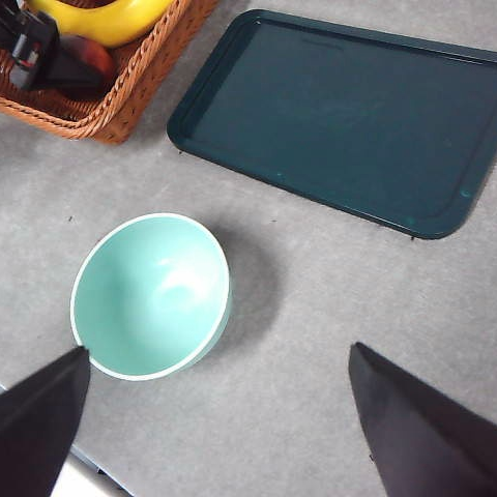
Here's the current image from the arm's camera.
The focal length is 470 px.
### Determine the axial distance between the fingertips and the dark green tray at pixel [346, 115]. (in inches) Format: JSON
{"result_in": 11.7}

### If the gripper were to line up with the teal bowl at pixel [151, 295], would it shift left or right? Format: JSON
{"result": "left"}

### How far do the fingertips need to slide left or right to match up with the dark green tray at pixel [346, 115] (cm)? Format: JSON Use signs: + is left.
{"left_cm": -10.5}

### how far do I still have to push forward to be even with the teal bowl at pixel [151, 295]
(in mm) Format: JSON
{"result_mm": 229}

